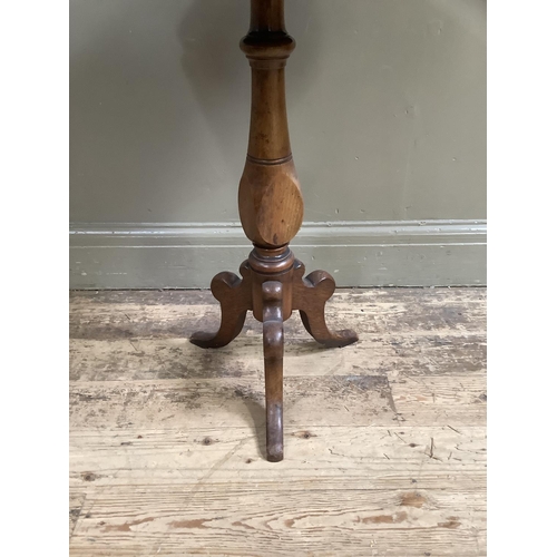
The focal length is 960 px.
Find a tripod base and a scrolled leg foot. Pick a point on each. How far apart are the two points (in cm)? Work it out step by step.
Tripod base: at (273, 308), depth ≈ 146.8 cm
Scrolled leg foot: at (273, 368), depth ≈ 142.3 cm
Gap across the image ≈ 8.8 cm
Depth gap = 146.8 - 142.3 = 4.5 cm
Distance = sqrt(gap across the image^2 + depth gap^2) = sqrt(8.8^2 + 4.5^2) = 9.9 cm
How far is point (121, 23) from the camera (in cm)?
161.4
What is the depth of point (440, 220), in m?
1.757
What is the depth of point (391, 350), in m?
1.605
